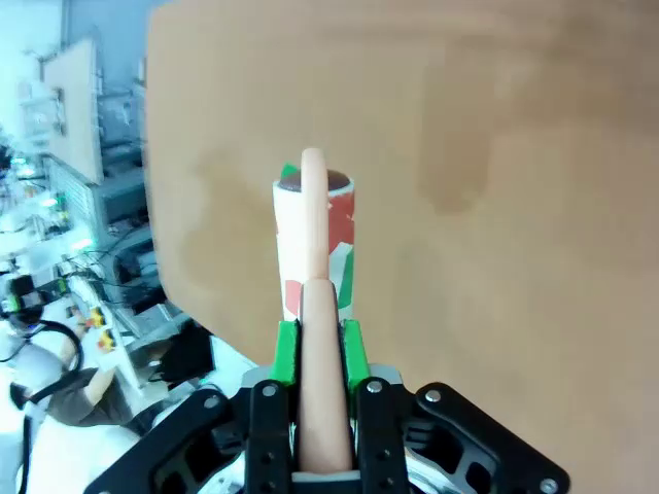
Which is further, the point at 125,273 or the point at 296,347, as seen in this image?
the point at 125,273

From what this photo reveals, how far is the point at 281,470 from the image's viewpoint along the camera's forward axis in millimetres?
78

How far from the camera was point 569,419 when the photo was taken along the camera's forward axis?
309 millimetres

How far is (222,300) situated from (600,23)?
24.39 inches

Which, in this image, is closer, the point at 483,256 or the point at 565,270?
the point at 565,270

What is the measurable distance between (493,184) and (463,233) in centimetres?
5.3

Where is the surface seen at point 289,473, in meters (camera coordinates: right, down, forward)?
(-0.010, 0.052, 0.077)

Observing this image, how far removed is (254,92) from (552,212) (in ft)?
1.103

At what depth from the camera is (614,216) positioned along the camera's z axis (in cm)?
22.9

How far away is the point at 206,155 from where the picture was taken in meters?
0.493

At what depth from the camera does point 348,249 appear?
192mm

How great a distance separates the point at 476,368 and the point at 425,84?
0.284 m

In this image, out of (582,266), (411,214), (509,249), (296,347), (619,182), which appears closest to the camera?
(296,347)

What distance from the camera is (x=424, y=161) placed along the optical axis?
0.313 m

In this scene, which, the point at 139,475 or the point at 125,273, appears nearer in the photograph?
the point at 139,475

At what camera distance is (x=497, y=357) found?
34.1cm

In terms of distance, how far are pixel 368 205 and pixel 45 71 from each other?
6.988 feet

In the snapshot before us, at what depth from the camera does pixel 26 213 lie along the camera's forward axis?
5.772ft

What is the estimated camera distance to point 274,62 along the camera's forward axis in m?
0.365

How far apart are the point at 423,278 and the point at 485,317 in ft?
0.238

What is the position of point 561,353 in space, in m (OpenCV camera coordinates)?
(0.218, 0.094, 0.295)

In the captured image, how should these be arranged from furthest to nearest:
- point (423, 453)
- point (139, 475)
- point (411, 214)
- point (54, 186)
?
point (54, 186) > point (411, 214) > point (423, 453) > point (139, 475)

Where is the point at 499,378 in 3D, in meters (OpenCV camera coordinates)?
(0.177, 0.130, 0.347)
